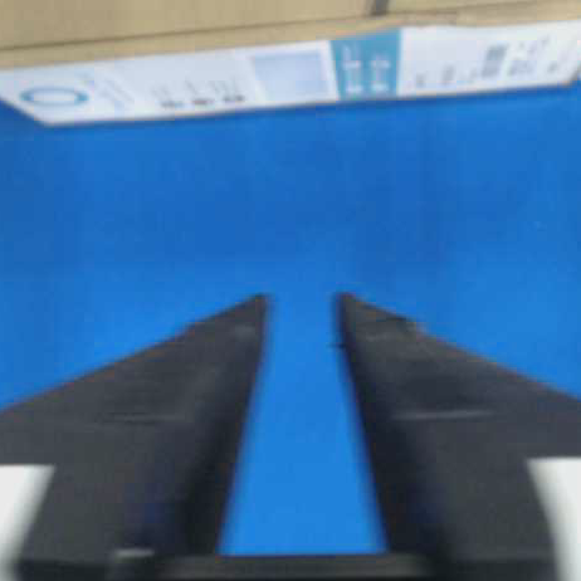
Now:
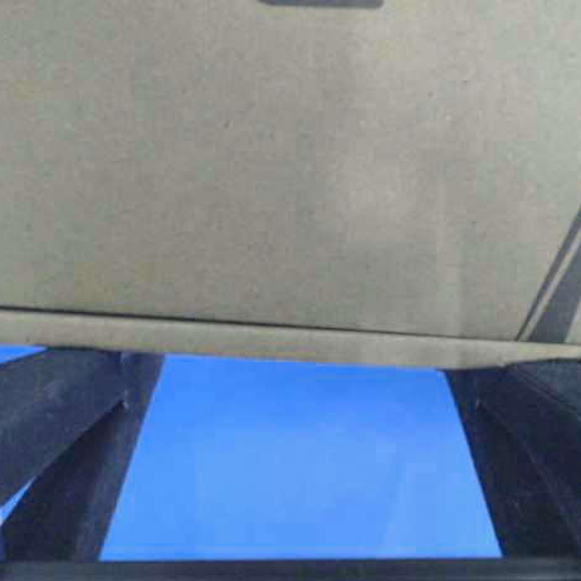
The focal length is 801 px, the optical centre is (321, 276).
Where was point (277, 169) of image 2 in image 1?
out of view
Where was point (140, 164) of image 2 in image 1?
out of view
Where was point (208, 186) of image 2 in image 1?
out of view
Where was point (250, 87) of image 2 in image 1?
out of view
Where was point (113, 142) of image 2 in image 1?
out of view
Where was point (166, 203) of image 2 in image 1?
out of view
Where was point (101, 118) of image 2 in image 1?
out of view
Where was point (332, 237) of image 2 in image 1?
out of view
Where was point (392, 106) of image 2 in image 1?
out of view
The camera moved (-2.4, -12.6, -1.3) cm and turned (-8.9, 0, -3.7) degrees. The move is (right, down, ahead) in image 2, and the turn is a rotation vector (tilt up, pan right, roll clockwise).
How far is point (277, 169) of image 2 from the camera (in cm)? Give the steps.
Same point in image 1: out of view, so can't triangulate
Depth ≈ 11.2 cm
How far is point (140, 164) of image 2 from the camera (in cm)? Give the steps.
Same point in image 1: out of view, so can't triangulate
Depth ≈ 11.1 cm
